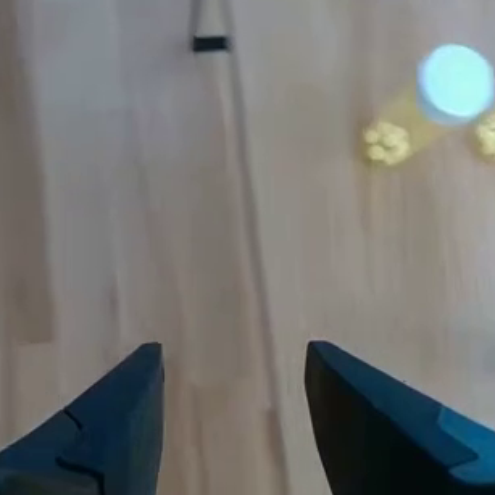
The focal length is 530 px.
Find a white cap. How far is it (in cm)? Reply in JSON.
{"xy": [453, 71], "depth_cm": 17.9}
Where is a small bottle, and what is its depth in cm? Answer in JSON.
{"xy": [439, 103], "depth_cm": 17.7}
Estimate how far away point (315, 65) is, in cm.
24.0
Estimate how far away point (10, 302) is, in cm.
35.7
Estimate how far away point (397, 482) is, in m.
0.070
